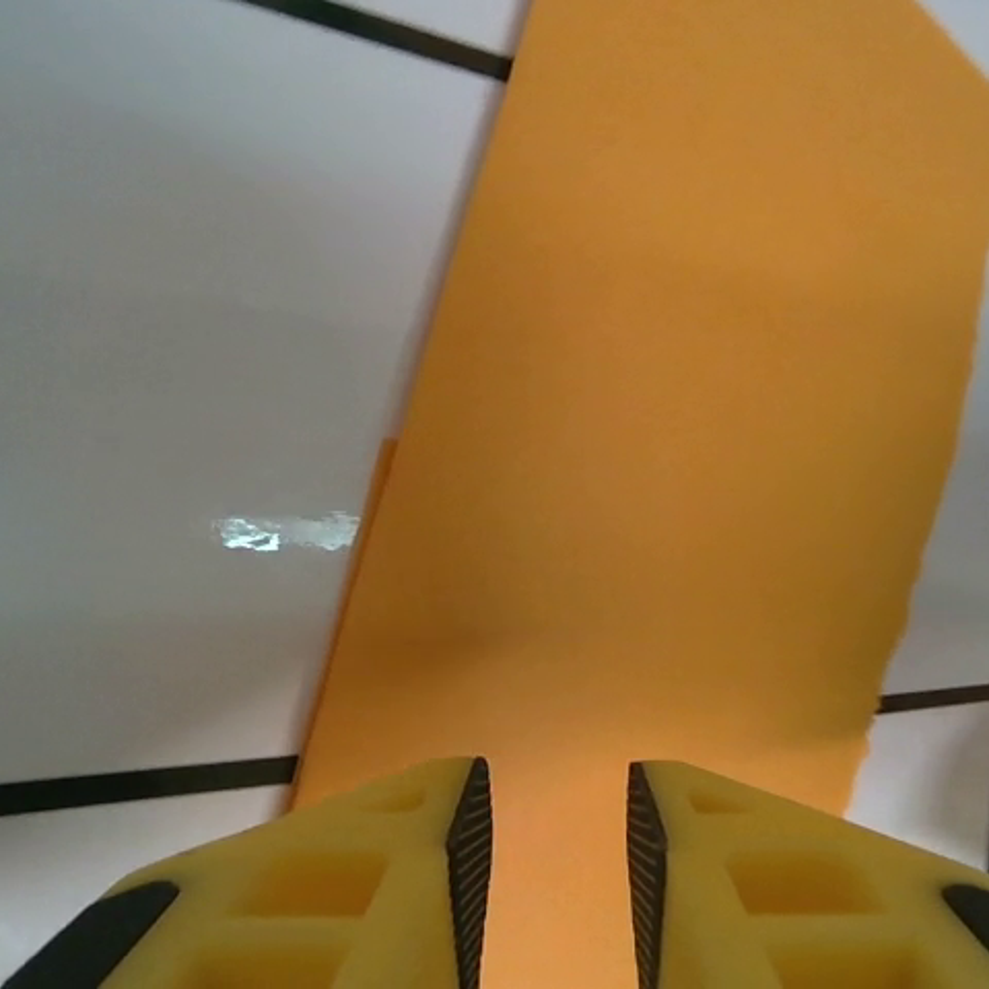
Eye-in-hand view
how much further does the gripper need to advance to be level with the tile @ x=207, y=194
3.8 centimeters.
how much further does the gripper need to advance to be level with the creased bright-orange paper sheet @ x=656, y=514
5.1 centimeters.
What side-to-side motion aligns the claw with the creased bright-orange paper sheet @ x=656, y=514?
Right: 1.6 centimeters.
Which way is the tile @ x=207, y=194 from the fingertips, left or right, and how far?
Left: 4.4 centimeters.
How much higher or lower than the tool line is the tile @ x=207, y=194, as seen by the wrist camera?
Up: 6.2 centimeters.
